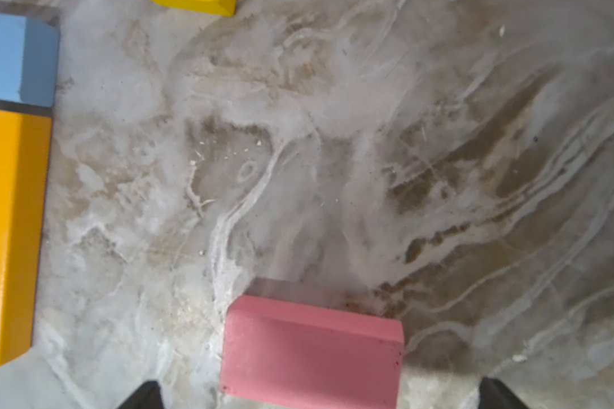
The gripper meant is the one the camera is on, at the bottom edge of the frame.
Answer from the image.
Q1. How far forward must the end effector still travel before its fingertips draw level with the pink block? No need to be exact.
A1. 2 cm

